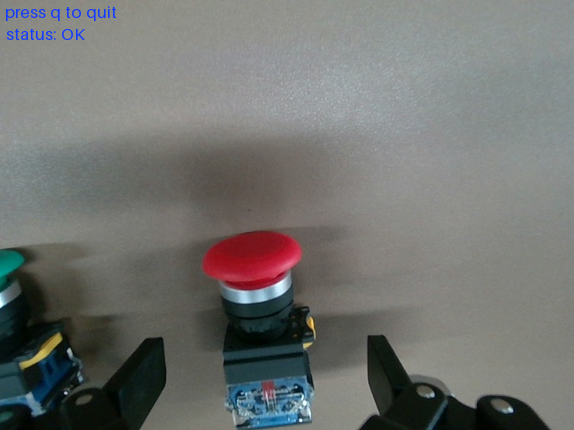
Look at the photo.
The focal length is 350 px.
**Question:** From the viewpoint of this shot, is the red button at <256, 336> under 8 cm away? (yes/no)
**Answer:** No.

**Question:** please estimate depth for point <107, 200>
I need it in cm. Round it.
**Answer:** It's 14 cm away.

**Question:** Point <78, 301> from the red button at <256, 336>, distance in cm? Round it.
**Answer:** Roughly 8 cm in a straight line.

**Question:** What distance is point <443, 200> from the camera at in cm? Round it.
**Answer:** Its depth is about 15 cm.

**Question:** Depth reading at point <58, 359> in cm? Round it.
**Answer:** It's about 15 cm away.

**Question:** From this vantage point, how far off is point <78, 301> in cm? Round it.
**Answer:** Point <78, 301> sits about 15 cm away.

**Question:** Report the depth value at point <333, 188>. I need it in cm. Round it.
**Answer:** Roughly 15 cm from the viewpoint.

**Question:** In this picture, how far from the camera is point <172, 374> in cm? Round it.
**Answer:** The depth is 16 cm.

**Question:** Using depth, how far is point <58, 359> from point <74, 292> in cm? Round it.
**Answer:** That's roughly 3 cm.

